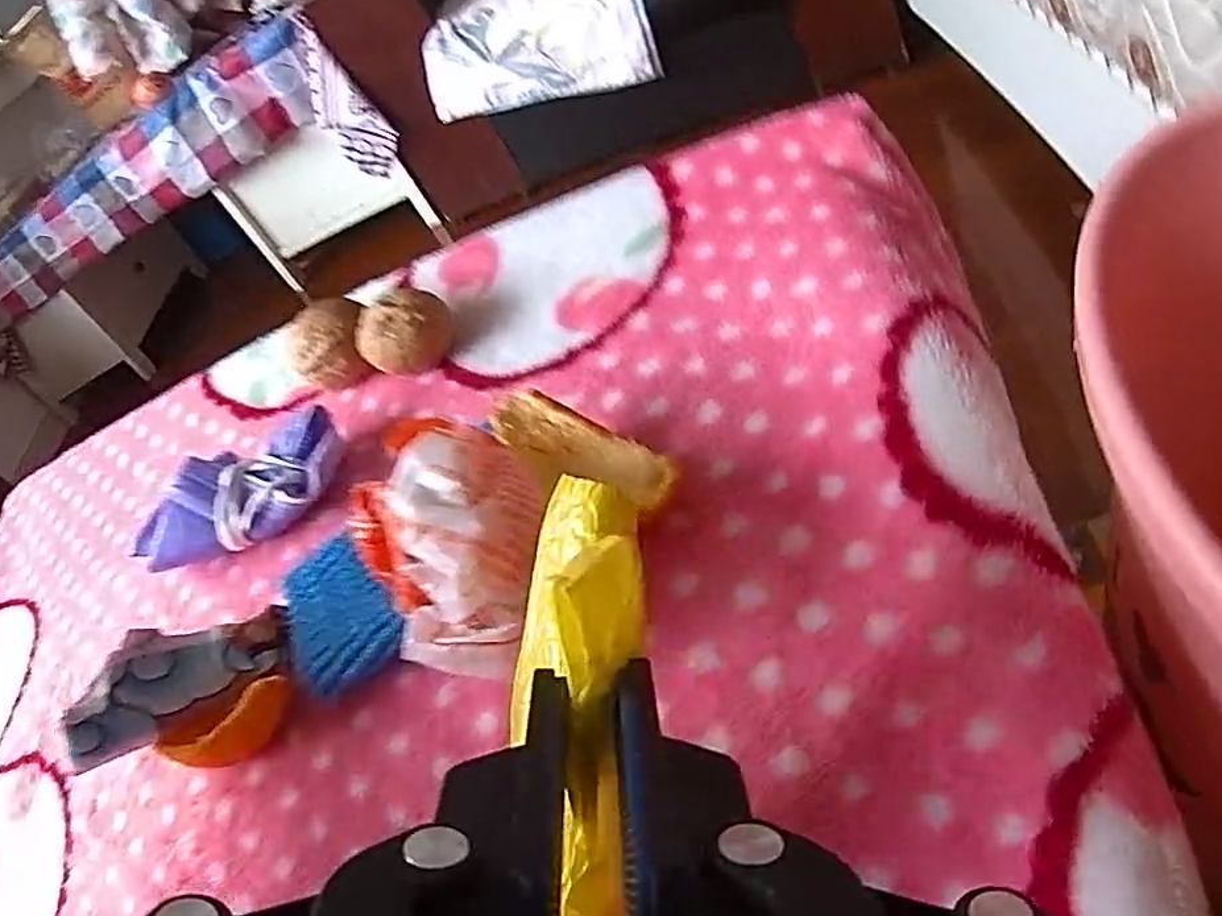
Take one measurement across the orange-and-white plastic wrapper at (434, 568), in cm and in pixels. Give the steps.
Real span ~ 6.0 cm
Endpoints: (417, 662), (461, 424)
Apparent span = sqrt((461 - 417)**2 + (662 - 424)**2) = 242 px
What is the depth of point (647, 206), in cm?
30.1
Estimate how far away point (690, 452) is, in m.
0.23
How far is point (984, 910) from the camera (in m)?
0.07
